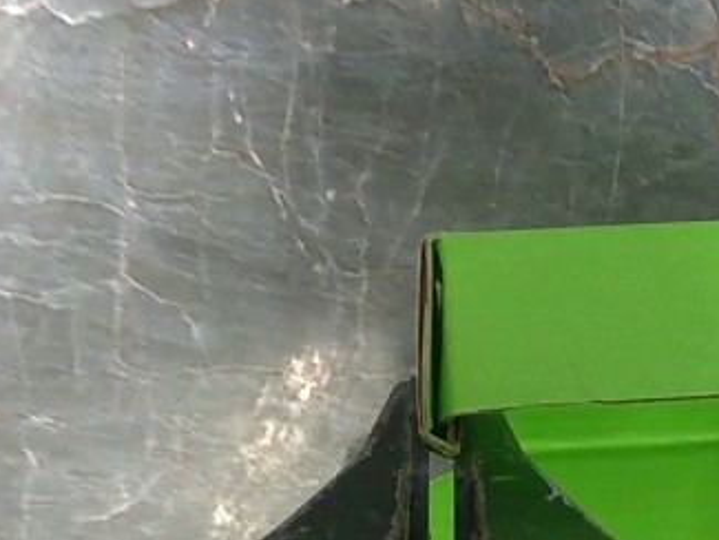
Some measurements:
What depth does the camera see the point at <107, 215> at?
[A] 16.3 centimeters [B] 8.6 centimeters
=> [A]
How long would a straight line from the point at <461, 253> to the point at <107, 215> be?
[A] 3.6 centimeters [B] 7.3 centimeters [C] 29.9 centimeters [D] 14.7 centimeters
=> [B]
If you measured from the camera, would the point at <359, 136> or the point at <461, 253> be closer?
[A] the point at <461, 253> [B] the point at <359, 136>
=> [A]
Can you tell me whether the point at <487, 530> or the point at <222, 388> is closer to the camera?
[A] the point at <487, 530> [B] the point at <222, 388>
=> [A]
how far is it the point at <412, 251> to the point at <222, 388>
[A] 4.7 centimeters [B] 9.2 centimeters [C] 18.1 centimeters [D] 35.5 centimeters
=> [A]
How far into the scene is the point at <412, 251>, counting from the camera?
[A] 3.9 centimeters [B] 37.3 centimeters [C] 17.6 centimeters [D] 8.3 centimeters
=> [C]
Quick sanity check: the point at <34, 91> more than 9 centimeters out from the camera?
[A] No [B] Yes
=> [B]
